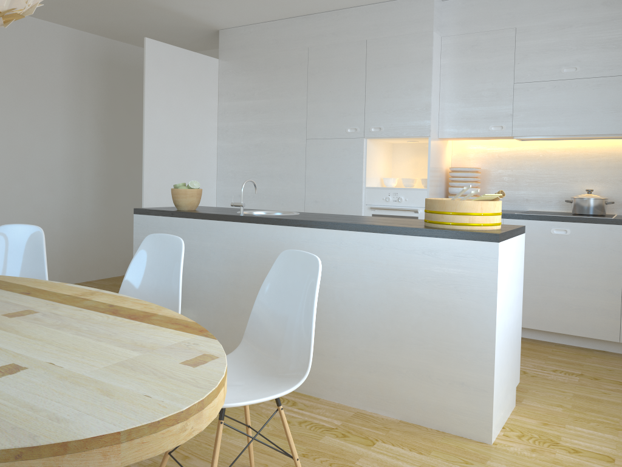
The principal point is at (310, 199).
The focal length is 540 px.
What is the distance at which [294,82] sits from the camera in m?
5.09

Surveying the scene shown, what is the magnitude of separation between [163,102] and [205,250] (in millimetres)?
2178

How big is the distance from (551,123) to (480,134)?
0.53 metres

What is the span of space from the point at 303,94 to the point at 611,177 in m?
2.70

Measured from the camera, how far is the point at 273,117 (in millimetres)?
5224

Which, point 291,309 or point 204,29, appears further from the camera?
point 204,29

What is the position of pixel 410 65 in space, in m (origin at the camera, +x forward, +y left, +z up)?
(4.48, -0.83, 1.11)

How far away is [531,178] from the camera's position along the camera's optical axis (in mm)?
4544

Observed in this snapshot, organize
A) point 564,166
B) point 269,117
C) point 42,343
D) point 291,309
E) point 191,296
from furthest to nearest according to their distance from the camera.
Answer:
point 269,117 → point 564,166 → point 191,296 → point 291,309 → point 42,343

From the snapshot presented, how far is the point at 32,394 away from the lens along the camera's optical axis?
1073 millimetres

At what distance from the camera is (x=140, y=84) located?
21.1 feet

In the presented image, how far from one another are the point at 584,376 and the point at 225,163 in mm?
3716

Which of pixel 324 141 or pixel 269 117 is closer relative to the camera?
pixel 324 141

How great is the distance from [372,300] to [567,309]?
1954 mm

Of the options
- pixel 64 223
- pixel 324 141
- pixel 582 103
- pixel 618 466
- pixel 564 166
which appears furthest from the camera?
pixel 64 223

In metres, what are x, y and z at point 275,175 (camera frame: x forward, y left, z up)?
(5.23, 0.35, 0.23)

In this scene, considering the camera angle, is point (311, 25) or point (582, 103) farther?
point (311, 25)

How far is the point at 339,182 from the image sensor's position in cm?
485

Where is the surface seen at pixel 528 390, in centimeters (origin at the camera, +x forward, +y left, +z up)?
(307, -124, -109)

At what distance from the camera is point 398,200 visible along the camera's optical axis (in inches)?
180

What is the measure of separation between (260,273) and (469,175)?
2.29m

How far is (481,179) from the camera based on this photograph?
188 inches

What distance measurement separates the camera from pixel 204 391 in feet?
3.62
